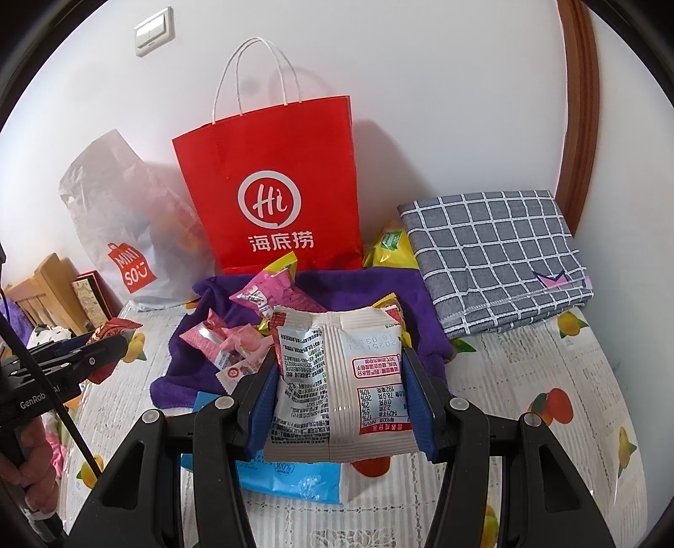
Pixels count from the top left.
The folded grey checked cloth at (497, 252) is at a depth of 35.8 cm.
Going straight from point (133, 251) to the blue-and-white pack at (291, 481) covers 38.2 cm.
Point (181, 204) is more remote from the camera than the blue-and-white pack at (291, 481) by 19.6 cm.
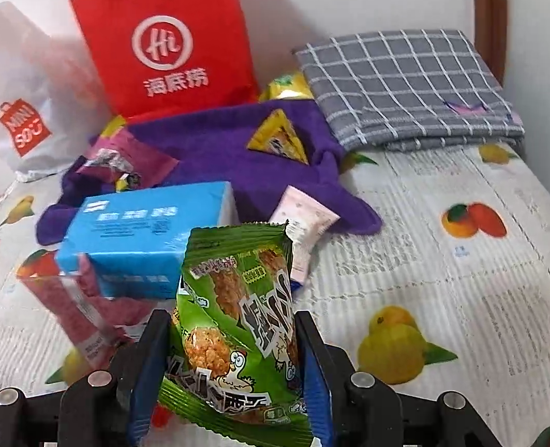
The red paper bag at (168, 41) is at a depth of 36.8 cm.
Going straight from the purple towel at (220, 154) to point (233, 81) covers 11.5 cm.
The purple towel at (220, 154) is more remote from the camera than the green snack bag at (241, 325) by 32.0 cm.
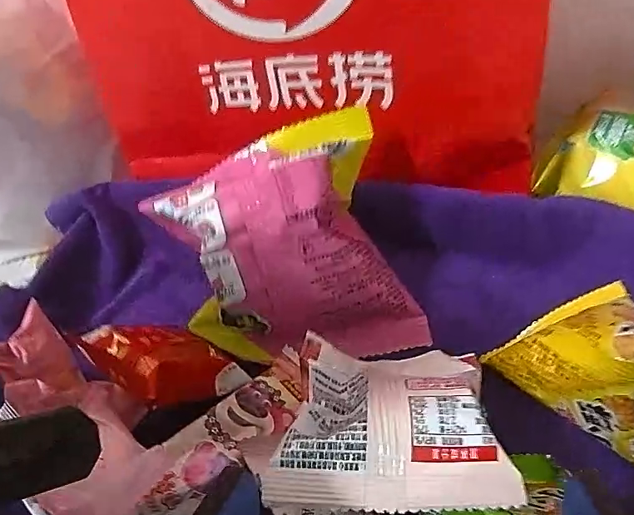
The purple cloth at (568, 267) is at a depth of 21.7 cm.
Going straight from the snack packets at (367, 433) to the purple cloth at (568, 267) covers 14.2 cm.
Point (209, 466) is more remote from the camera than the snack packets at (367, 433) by 3.3 cm.
